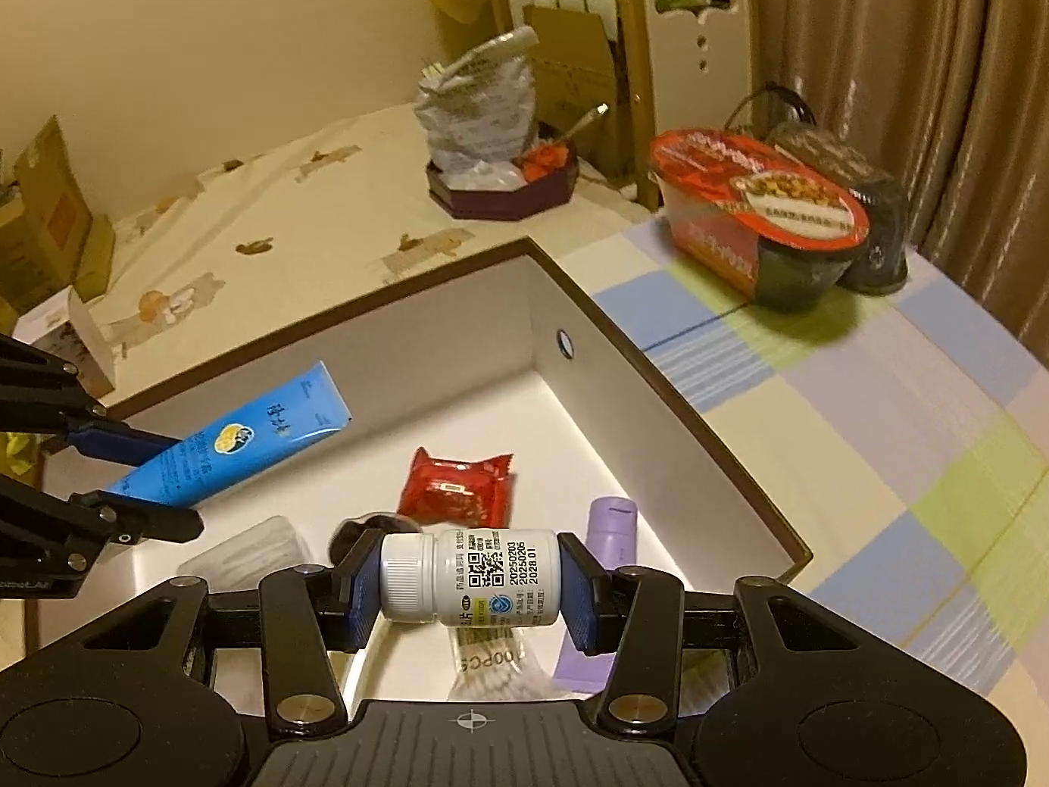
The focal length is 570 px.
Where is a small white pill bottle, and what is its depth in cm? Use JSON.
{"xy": [462, 578], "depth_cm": 12.3}
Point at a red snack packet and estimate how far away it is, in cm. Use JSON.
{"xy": [457, 492], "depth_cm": 33.0}
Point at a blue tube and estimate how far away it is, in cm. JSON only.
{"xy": [293, 416], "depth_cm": 23.1}
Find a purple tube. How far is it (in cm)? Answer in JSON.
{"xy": [613, 516], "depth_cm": 30.5}
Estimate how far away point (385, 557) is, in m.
0.12
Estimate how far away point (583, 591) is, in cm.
10.5
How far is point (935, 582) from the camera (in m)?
0.26
